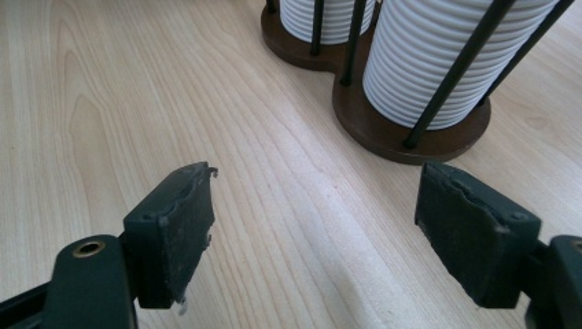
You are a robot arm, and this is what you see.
The camera is separated from point [489, 88] by 188 millimetres.
The camera is separated from point [85, 63] by 248 millimetres.
The camera is separated from point [375, 214] by 177 millimetres.
The camera is separated from point [369, 104] by 204 millimetres.
The camera is separated from point [253, 148] by 202 millimetres.
The camera is separated from point [541, 119] by 210 millimetres.
The actual distance between point [489, 88] and point [85, 63] is close to 305 millimetres.
